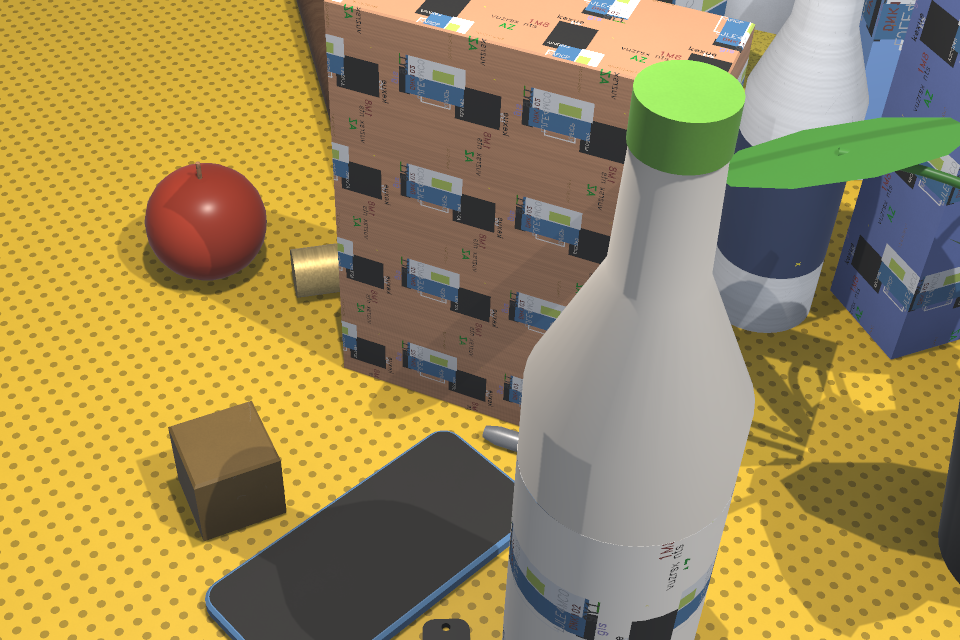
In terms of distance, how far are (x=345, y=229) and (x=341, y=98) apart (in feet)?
0.24

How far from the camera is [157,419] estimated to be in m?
0.66

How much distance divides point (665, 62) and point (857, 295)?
398 millimetres

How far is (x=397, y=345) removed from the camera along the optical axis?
65.7 centimetres

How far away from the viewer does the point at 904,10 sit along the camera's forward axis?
28.98 inches

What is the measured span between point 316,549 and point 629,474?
0.767 ft

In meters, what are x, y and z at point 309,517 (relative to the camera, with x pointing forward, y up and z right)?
(0.607, -0.092, -0.080)

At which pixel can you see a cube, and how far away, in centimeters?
[228, 470], 58.2 centimeters

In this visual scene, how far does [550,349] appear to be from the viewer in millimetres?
413

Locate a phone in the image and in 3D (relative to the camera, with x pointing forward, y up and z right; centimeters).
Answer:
(374, 551), at (59.2, -10.5, -4.8)

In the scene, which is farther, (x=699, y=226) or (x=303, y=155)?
(x=303, y=155)

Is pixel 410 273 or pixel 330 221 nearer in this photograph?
pixel 410 273

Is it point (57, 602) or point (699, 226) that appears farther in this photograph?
point (57, 602)

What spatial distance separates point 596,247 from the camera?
56.4cm

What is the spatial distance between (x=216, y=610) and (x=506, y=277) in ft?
0.64

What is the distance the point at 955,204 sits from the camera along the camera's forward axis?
2.075 ft

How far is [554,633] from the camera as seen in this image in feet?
1.55

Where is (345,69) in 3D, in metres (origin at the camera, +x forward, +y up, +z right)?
(0.555, 0.107, -0.057)

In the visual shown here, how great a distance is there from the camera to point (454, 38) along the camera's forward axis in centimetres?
52.2
